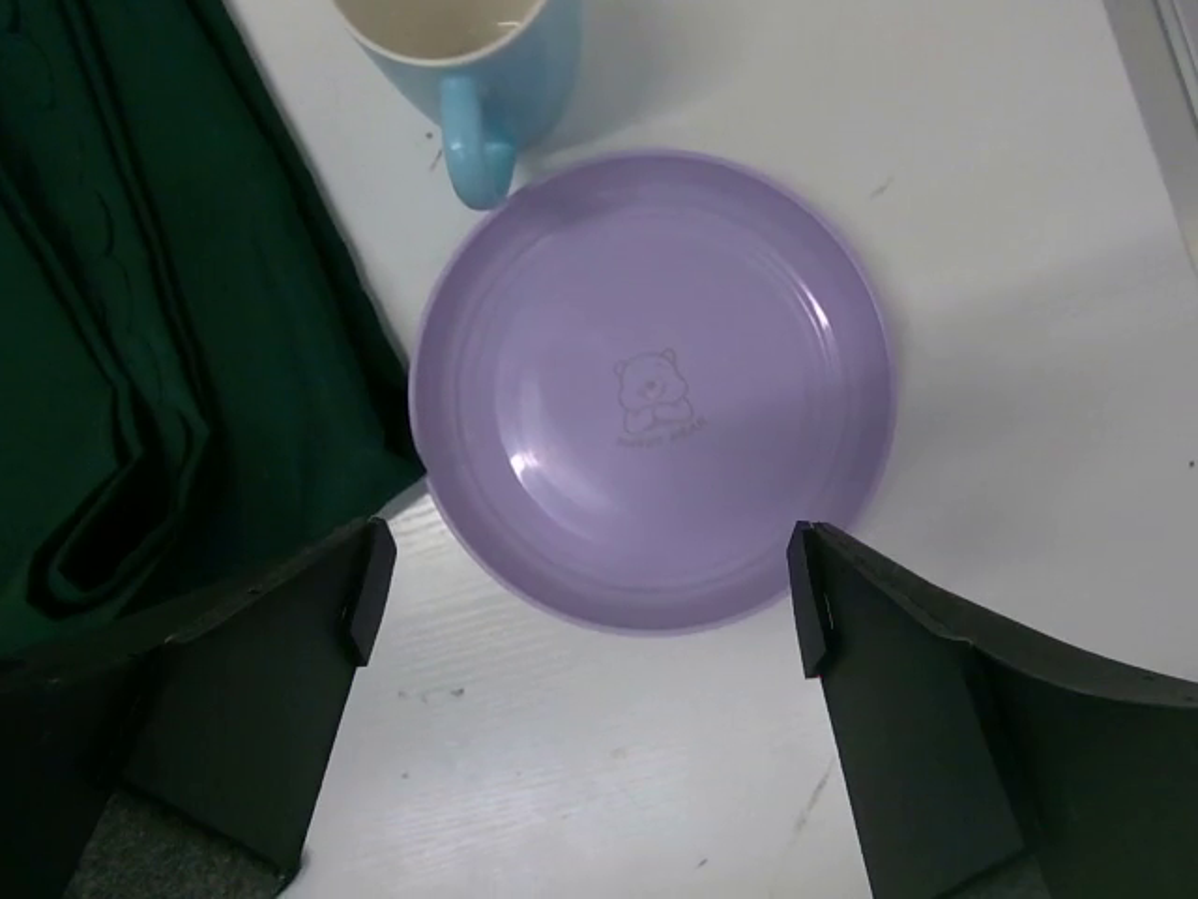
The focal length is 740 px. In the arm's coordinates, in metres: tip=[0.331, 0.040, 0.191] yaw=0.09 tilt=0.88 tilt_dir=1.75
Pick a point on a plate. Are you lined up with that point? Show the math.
Plate: at (656, 383)
Where the gripper would land if lowered straight down: (646, 490)
Offset right in the picture ≈ 0.004 m
Offset up in the picture ≈ 0.047 m
Picture right, in the arm's axes = (cos(yaw), sin(yaw)) = (cos(0.09), sin(0.09)) = (0.996, 0.090)
Picture up, in the arm's axes = (-sin(yaw), cos(yaw)) = (-0.090, 0.996)
Move = offset right × picture right + offset up × picture up = 0.004 × (0.996, 0.090) + 0.047 × (-0.090, 0.996) = (0.000, 0.047) m
Goal = tip + move = (0.331, 0.040) + (0.000, 0.047) = (0.331, 0.087) m
Length of the move = √(0.000² + 0.047²) = 0.047 m
Lined up (within 0.02 m)? 0.047 ≥ 0.02, so no
